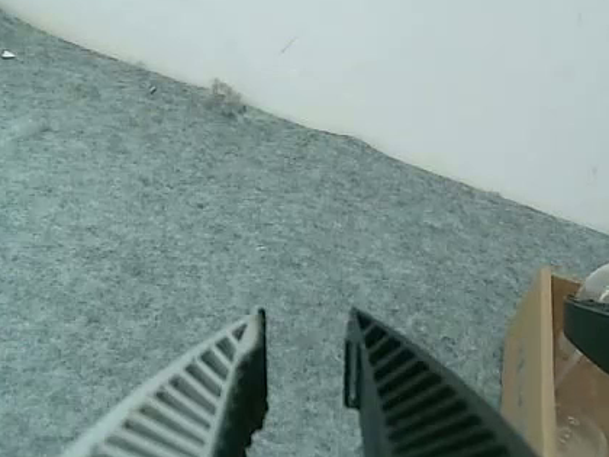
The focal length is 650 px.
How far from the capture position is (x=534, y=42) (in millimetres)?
444

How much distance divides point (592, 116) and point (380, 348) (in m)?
0.41

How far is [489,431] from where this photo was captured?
9.1 cm

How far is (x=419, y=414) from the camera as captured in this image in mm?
97

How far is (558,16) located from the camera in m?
0.43

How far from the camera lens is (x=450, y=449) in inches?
3.50

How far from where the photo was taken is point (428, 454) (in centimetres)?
8.9

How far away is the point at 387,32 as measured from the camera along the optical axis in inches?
18.48

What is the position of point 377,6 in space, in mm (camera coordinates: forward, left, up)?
(460, -52, 157)

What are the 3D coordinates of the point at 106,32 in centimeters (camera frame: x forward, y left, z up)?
(53.8, 15.9, 15.8)

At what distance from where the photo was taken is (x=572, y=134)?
47.4cm

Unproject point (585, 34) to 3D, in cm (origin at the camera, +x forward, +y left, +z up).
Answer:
(43.0, -18.8, 13.0)

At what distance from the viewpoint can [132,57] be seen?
1.789 ft
